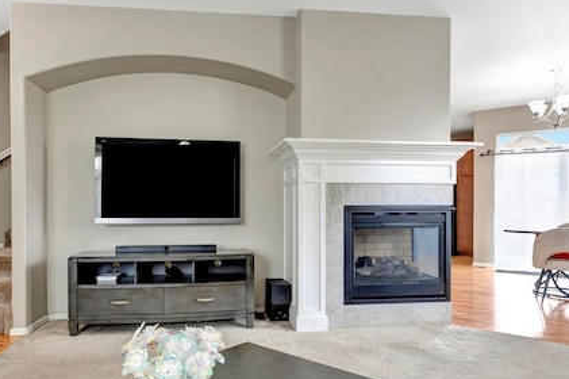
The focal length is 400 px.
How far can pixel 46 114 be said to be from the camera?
3.50 meters

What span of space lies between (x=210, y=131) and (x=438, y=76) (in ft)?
7.06

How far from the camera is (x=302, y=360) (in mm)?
1589

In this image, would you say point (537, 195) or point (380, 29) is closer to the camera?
point (380, 29)

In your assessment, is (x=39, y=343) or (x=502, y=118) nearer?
(x=39, y=343)

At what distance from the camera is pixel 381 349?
2963 millimetres

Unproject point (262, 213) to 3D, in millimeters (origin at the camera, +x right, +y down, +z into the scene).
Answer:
(-231, 241, 3969)

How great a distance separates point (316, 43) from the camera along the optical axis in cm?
360

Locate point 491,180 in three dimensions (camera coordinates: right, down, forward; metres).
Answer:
(3.47, -0.13, 7.28)

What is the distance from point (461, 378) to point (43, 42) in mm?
3958

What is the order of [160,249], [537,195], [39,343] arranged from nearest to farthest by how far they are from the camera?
[39,343] → [160,249] → [537,195]

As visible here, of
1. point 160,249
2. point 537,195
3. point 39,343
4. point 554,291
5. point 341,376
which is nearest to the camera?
point 341,376

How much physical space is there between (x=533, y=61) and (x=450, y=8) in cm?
203

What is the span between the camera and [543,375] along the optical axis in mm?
2602

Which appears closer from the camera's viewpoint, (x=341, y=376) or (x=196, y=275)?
(x=341, y=376)

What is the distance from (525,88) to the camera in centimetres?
619

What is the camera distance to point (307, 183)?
3463 millimetres

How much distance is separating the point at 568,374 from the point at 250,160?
2.85 meters

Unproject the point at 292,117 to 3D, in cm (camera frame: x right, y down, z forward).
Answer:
(6, -68, 384)

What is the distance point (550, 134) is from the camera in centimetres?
694

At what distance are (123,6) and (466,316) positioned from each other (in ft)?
13.9

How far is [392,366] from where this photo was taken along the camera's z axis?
8.72 ft

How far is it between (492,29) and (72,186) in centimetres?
428
